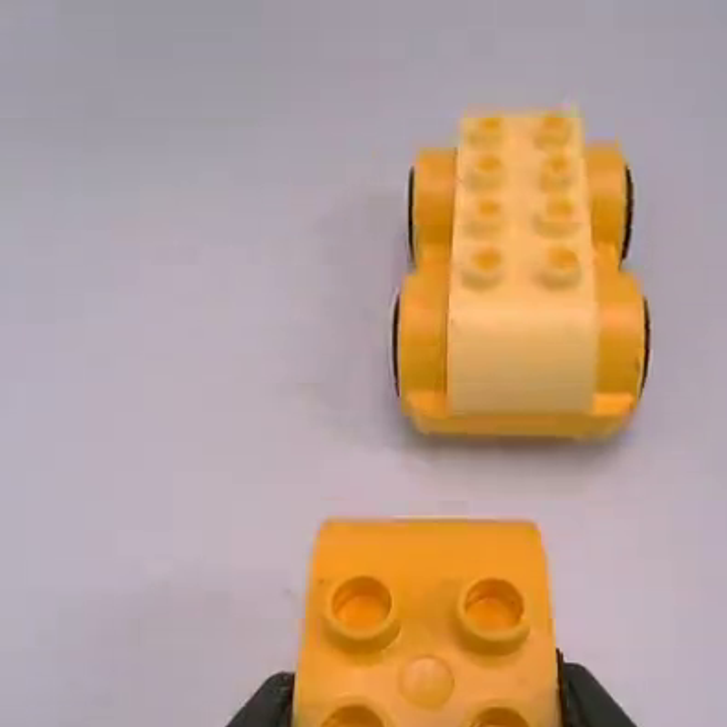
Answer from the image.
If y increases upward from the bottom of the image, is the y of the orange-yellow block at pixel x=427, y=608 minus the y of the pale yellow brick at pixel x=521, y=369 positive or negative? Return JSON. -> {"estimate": "negative"}
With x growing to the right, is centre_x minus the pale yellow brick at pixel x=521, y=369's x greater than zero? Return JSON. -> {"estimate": "no"}
